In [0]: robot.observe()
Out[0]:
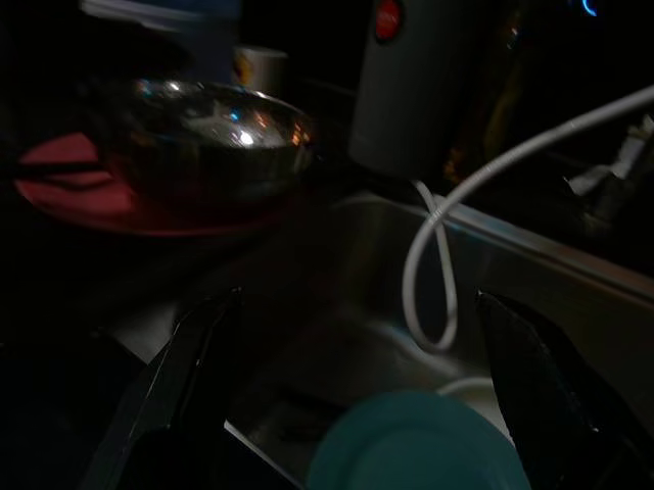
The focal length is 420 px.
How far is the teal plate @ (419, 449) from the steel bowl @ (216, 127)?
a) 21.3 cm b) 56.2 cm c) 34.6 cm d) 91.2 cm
c) 34.6 cm
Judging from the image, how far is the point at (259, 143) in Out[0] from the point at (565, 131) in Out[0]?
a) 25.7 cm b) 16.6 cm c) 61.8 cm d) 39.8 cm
a) 25.7 cm
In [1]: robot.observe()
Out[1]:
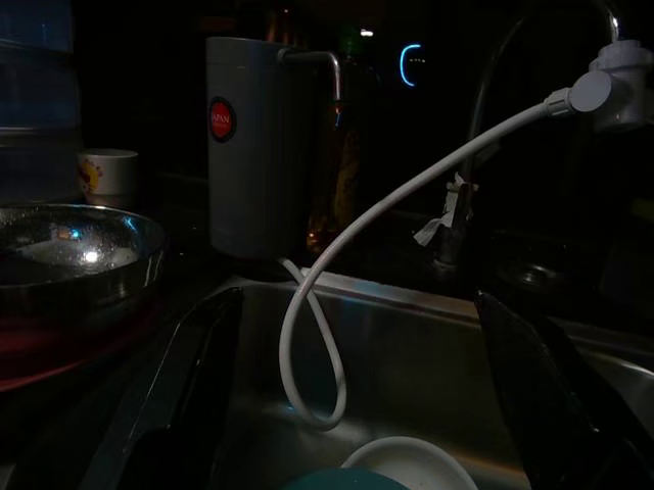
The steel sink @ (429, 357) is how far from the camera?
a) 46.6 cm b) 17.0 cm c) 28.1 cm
a) 46.6 cm
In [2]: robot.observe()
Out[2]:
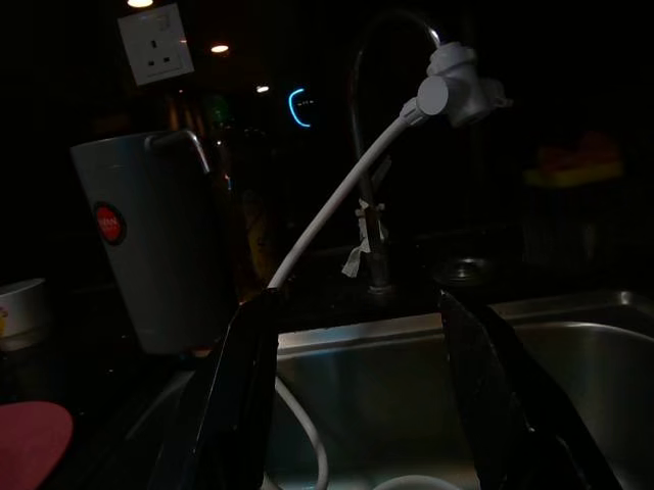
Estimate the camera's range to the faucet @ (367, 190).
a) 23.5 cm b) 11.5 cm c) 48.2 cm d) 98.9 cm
c) 48.2 cm
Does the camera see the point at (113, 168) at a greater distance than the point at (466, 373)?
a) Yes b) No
a) Yes
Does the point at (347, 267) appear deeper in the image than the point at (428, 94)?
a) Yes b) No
a) Yes
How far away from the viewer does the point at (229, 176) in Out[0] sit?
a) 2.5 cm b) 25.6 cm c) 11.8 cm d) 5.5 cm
b) 25.6 cm
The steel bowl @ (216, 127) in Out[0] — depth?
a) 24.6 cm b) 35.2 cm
b) 35.2 cm
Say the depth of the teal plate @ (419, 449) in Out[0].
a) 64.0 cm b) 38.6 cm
b) 38.6 cm
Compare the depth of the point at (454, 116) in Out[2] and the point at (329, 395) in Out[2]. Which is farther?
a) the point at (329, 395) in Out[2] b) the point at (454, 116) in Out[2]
a) the point at (329, 395) in Out[2]
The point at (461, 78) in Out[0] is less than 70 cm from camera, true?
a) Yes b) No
a) Yes
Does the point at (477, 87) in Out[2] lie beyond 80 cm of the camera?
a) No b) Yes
a) No
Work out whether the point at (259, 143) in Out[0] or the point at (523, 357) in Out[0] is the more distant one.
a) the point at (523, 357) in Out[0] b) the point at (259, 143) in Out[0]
b) the point at (259, 143) in Out[0]
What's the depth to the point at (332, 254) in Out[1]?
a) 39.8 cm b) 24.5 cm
a) 39.8 cm
